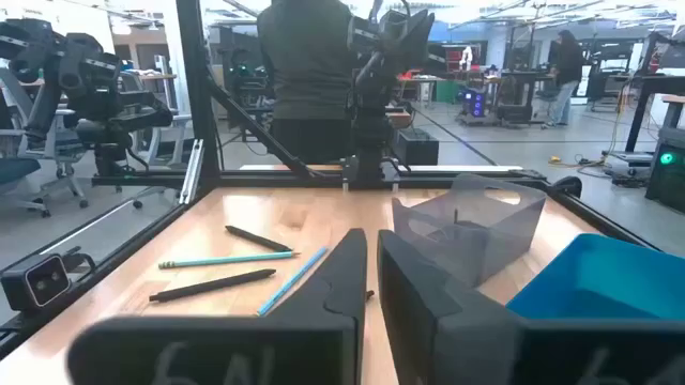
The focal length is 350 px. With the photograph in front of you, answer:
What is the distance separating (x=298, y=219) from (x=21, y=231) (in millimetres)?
2966

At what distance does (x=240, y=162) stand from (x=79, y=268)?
0.675 meters

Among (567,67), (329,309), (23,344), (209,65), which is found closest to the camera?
(329,309)

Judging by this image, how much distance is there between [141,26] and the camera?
3.941 meters

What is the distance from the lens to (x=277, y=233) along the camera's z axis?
556 mm

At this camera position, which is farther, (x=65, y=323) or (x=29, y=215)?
(x=29, y=215)

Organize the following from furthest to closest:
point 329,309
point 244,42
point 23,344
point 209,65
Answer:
point 244,42 → point 209,65 → point 23,344 → point 329,309

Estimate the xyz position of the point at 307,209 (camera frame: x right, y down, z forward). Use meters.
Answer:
(-0.061, 0.033, 0.650)

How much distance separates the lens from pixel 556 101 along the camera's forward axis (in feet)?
15.951

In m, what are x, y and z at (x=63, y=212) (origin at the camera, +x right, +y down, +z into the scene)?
(-2.319, 0.173, 2.861)

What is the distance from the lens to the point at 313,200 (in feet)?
2.268

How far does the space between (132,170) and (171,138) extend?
2.222 metres

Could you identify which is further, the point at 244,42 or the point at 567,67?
the point at 567,67

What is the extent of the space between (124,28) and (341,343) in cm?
499.6

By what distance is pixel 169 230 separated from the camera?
57.0 cm

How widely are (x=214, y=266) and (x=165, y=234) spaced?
14.7cm

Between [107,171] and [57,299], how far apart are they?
52.3 centimetres

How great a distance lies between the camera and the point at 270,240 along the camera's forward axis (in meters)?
0.528

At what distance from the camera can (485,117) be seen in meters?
5.076

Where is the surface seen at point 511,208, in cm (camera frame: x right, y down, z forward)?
(26.7, 2.5, 53.5)

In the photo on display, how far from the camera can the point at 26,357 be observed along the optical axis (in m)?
0.319

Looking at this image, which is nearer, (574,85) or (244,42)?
(244,42)

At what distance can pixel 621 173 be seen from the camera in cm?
330.0
